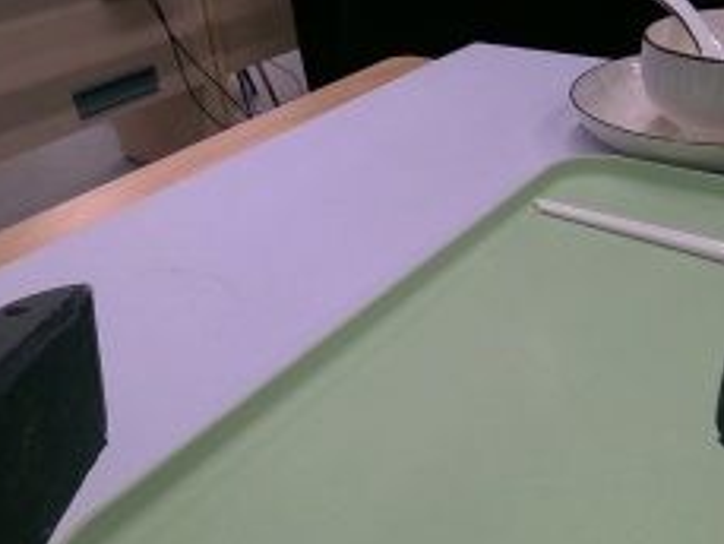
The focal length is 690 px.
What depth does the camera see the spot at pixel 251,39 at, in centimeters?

About 162.5 cm.

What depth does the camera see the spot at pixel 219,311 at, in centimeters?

About 34.3 cm.

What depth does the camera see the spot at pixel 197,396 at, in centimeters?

About 29.1 cm.

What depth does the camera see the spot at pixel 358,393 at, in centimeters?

About 28.1 cm.

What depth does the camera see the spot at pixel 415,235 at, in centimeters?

About 38.8 cm.

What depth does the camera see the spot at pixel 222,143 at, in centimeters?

About 58.9 cm.

